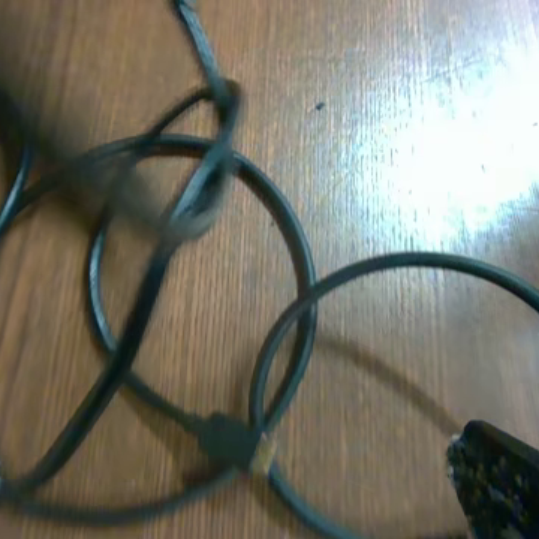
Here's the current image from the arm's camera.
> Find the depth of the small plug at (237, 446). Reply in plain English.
18.6 cm from the camera.
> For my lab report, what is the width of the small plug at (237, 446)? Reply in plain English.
Roughly 1.7 cm.
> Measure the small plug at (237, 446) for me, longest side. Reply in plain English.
It measures roughly 3.1 cm.
